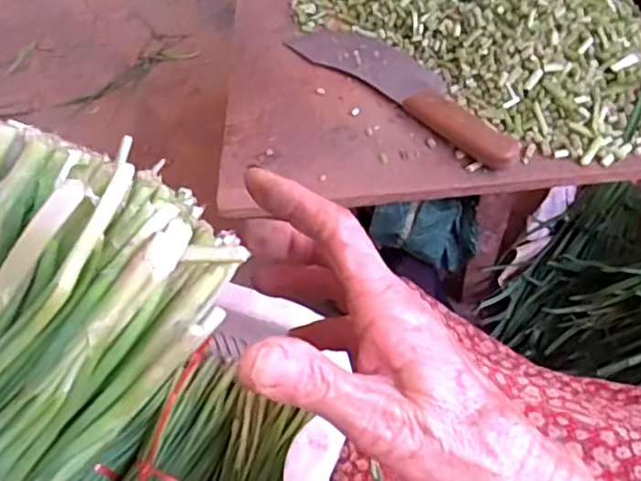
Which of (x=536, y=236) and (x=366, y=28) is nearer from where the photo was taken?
(x=366, y=28)

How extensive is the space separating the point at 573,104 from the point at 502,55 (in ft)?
0.287

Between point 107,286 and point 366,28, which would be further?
point 366,28

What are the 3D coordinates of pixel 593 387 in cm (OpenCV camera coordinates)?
(24.8, 13.3, 54.9)

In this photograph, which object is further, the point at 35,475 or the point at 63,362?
the point at 35,475

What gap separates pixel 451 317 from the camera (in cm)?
68.8

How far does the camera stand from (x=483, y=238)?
778 millimetres

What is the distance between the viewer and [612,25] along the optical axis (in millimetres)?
610

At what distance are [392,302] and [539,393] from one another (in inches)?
12.69

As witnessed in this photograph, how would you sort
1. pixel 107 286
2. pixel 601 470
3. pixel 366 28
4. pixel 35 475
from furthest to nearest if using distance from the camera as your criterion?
1. pixel 366 28
2. pixel 601 470
3. pixel 35 475
4. pixel 107 286

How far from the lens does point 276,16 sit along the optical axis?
2.397 feet

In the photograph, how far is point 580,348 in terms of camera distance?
729 millimetres

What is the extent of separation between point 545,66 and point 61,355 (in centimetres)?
52.7

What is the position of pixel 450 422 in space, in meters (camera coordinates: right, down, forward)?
(0.045, 0.063, 0.213)

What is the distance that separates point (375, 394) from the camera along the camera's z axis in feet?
0.695

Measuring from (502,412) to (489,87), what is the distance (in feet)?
1.444

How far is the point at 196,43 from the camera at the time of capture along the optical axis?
1400 millimetres

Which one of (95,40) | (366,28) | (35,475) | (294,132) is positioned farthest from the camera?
(95,40)

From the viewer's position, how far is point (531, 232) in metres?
0.897

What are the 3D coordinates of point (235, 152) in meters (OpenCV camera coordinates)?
(-0.081, -0.084, 0.588)

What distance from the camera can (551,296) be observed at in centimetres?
80.6

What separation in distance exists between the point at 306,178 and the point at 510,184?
0.596 feet

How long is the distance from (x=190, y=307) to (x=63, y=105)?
47.89 inches
